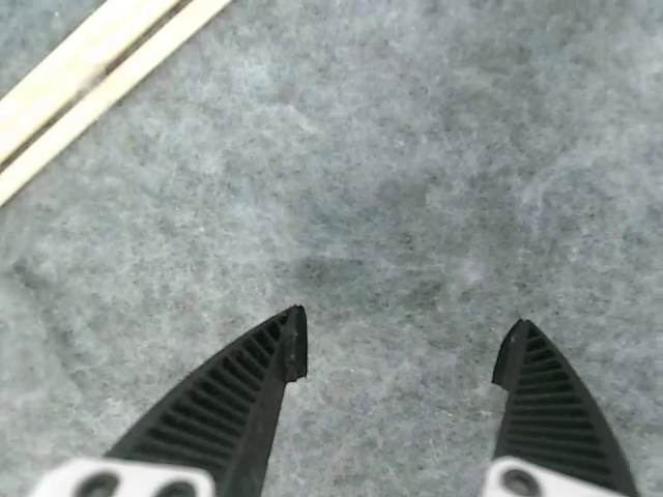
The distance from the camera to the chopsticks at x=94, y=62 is 0.127 m.
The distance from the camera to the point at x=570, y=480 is 0.075 m.
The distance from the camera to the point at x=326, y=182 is 0.131 m.
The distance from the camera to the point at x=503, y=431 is 0.087 m.
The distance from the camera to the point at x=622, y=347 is 0.135 m.
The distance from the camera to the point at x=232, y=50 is 0.129 m.
